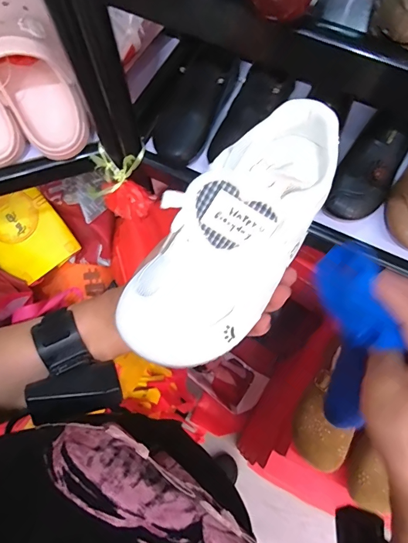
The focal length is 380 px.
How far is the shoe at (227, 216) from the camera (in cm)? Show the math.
Opposite edges: (307, 98), (158, 364)
Physical size across the line of sight ≈ 21.8 cm
Size in pixels = √((307 - 158)² + (364 - 98)²) = 305 px
Distance = focal length × physical size / size in pixels = 380 × 21.8 / 305 = 27.2 cm
